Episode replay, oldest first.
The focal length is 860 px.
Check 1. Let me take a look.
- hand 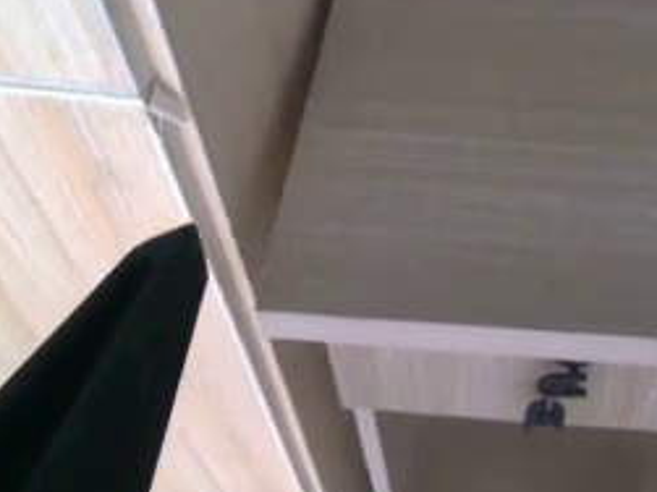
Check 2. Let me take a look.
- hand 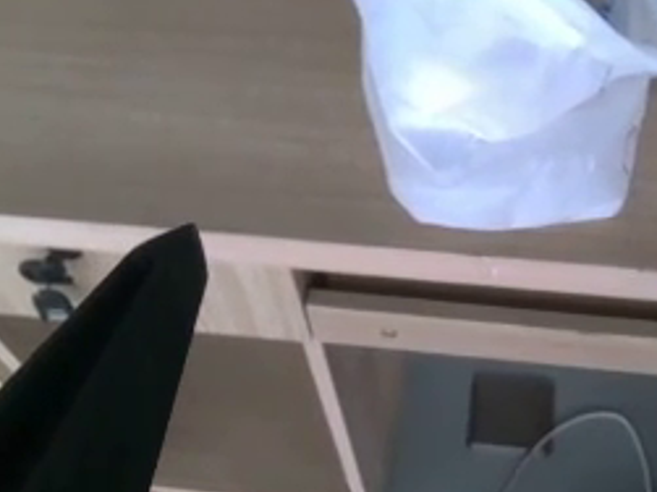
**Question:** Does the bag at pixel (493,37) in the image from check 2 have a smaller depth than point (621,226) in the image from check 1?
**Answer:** yes

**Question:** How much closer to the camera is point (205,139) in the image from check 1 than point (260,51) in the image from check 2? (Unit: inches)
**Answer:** 5.0 in

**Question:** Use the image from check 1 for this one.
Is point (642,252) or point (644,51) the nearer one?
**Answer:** point (642,252)

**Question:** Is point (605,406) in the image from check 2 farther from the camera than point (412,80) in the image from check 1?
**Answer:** yes

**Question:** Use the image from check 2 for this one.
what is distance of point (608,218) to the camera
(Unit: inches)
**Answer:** about 18.8 in

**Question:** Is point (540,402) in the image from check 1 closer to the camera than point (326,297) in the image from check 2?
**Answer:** yes

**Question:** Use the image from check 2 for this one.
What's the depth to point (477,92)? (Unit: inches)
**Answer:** about 15.4 in

